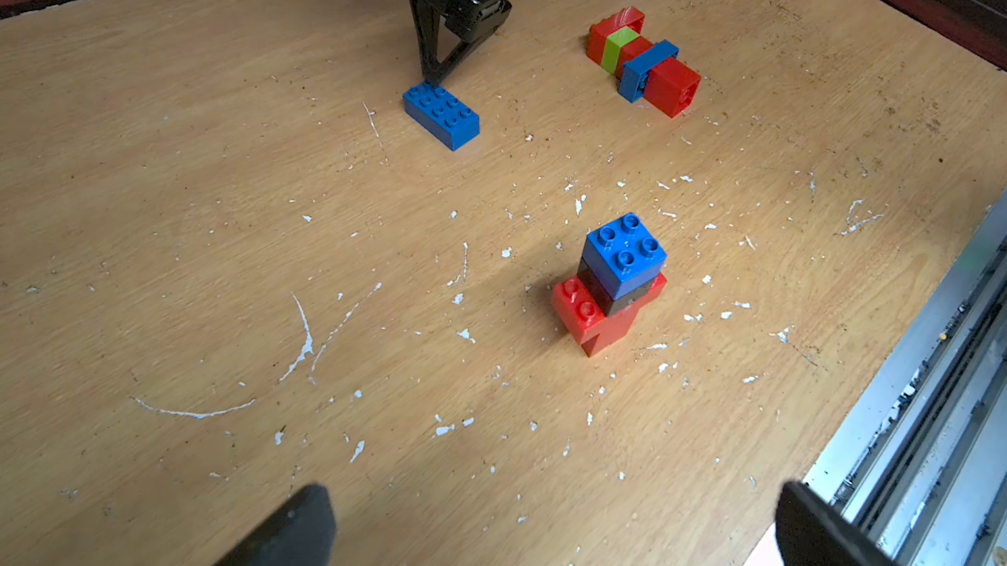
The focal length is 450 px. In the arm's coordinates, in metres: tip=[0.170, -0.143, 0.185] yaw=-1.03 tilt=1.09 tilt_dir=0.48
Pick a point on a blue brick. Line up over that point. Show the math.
Blue brick: at (442, 115)
Where the gripper would land: (504, 554)
Error right in the image ~ -0.066 m
Error up in the image ~ 0.290 m
Image right, in the arm's axes = (cos(yaw), sin(yaw)) = (cos(-1.03), sin(-1.03)) = (0.515, -0.857)
Image up, in the arm's axes = (-sin(yaw), cos(yaw)) = (0.857, 0.515)
Move = error right * image right + error up * image up = -0.066 * (0.515, -0.857) + 0.290 * (0.857, 0.515) = (0.215, 0.206) m
New position = tip + move = (0.170, -0.143) + (0.215, 0.206) = (0.385, 0.063) m
Length of the move = sqrt(0.215**2 + 0.206**2) = 0.298 m
Lined up to begin with (within 0.02 m)? 0.298 >= 0.02, so no
